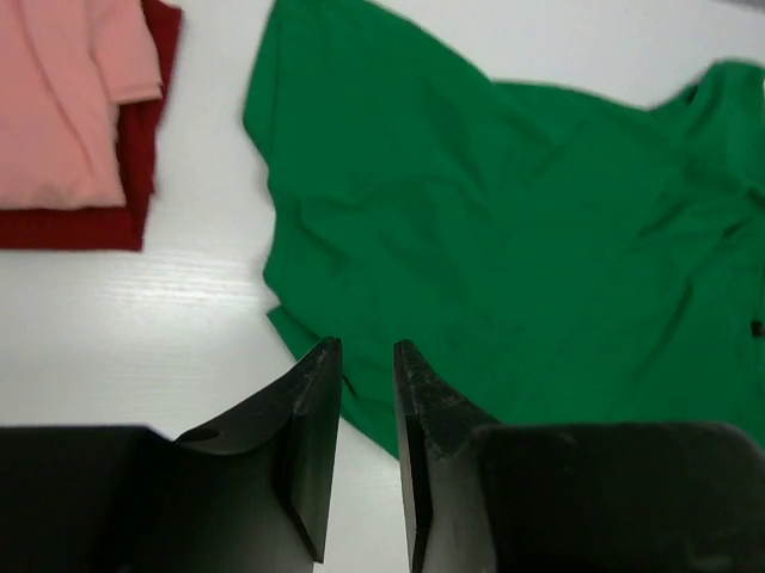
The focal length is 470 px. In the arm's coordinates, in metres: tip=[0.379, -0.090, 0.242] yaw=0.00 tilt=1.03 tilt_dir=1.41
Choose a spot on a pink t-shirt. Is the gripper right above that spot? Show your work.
Pink t-shirt: at (78, 59)
Where the gripper would land: (302, 345)
Gap right in the picture ≈ -0.149 m
Gap up in the picture ≈ 0.179 m
Picture right, in the arm's axes = (cos(yaw), sin(yaw)) = (cos(0.00), sin(0.00)) = (1.000, 0.000)
Picture up, in the arm's axes = (-sin(yaw), cos(yaw)) = (0.000, 1.000)
Move = gap right × picture right + gap up × picture up = -0.149 × (1.000, 0.000) + 0.179 × (0.000, 1.000) = (-0.149, 0.179) m
Target = tip + move = (0.379, -0.090) + (-0.149, 0.179) = (0.230, 0.089) m
Distance to move = √((-0.149)² + 0.179²) = 0.233 m
Lined up (within 0.02 m)? 0.233 ≥ 0.02, so no
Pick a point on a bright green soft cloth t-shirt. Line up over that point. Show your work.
Bright green soft cloth t-shirt: at (562, 241)
Where the gripper would land: (302, 345)
Gap right in the picture ≈ 0.228 m
Gap up in the picture ≈ 0.092 m
Picture right, in the arm's axes = (cos(yaw), sin(yaw)) = (cos(0.00), sin(0.00)) = (1.000, 0.000)
Picture up, in the arm's axes = (-sin(yaw), cos(yaw)) = (0.000, 1.000)
Move = gap right × picture right + gap up × picture up = 0.228 × (1.000, 0.000) + 0.092 × (0.000, 1.000) = (0.228, 0.092) m
Target = tip + move = (0.379, -0.090) + (0.228, 0.092) = (0.607, 0.002) m
Distance to move = √(0.228² + 0.092²) = 0.246 m
Lined up before moving (within 0.02 m)? 0.246 ≥ 0.02, so no
